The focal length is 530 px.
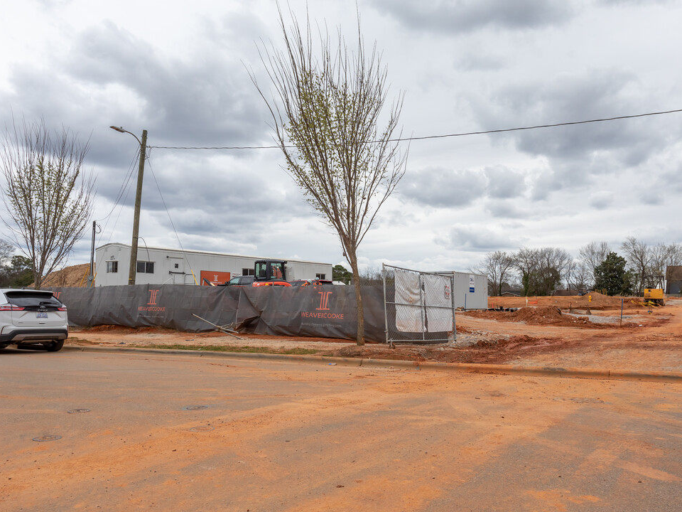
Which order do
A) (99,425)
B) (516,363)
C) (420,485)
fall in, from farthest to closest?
(516,363) > (99,425) > (420,485)

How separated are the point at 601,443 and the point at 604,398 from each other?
281 cm

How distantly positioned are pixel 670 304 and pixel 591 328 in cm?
4043

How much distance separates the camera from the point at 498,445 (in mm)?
5245

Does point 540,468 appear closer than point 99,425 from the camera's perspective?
Yes

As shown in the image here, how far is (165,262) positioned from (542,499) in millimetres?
38381

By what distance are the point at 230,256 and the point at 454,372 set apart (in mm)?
34057

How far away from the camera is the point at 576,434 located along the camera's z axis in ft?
18.5

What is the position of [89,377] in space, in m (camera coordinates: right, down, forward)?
(-4.63, 2.23, 9.92)

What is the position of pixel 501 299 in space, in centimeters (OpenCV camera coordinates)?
(1915, 519, 6191)

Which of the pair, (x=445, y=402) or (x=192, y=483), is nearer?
(x=192, y=483)

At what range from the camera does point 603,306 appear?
171 ft

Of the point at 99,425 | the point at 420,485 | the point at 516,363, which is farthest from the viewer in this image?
the point at 516,363

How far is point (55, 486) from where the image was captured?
13.9ft

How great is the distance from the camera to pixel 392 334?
1473 cm

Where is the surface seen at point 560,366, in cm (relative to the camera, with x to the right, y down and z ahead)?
(449, 226, 1062)

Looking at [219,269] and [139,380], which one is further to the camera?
[219,269]

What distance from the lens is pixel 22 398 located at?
25.6 ft

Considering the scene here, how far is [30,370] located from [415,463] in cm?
924

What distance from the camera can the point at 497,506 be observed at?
3.71 metres

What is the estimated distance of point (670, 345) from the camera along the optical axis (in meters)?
13.8

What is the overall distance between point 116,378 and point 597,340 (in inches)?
540

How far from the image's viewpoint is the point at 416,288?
15.0 metres
